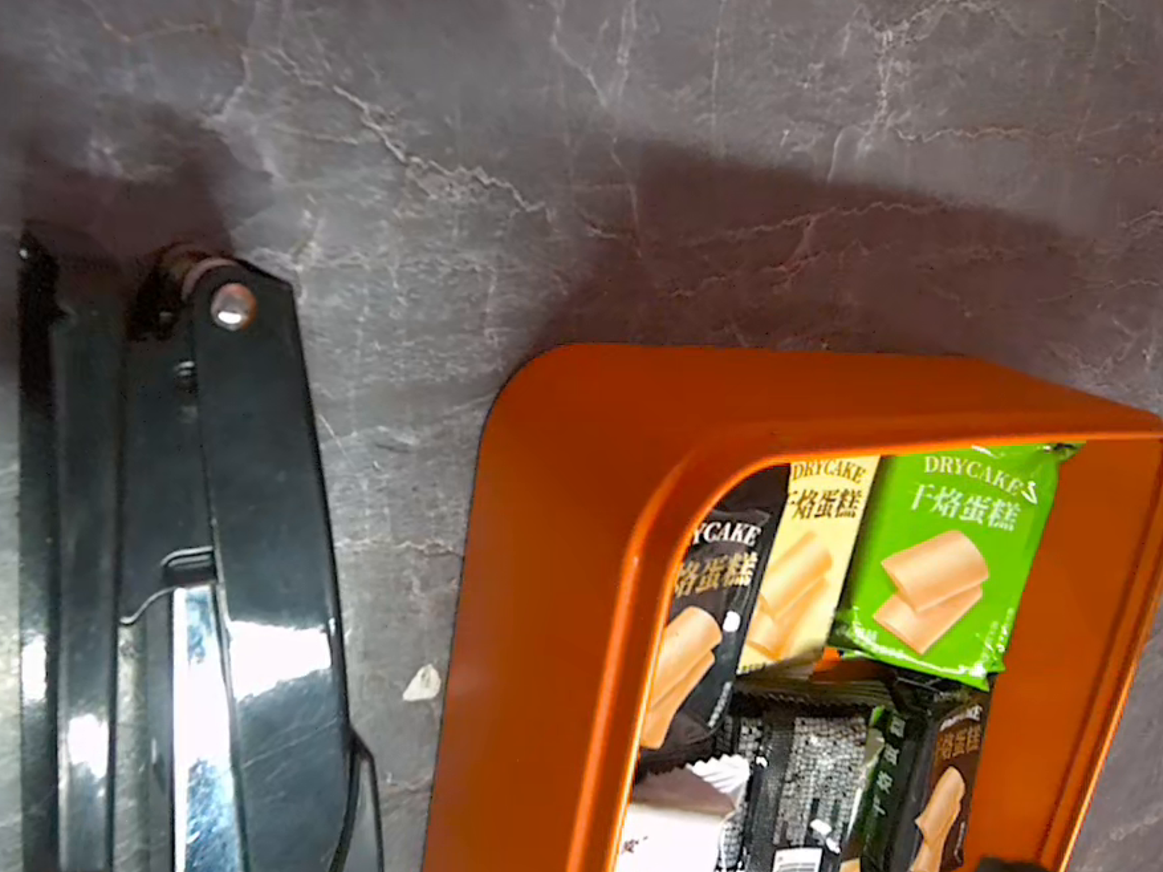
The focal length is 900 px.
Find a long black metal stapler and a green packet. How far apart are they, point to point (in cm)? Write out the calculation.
Long black metal stapler: at (171, 514), depth ≈ 13.0 cm
Green packet: at (958, 507), depth ≈ 23.7 cm
Offset across the image ≈ 16.4 cm
Depth offset = 23.7 - 13.0 = 10.7 cm
Total distance = √(offset across the image² + depth offset²) = √(16.4² + 10.7²) = 19.6 cm
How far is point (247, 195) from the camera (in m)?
0.15
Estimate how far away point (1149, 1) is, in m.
0.27
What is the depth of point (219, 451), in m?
0.13
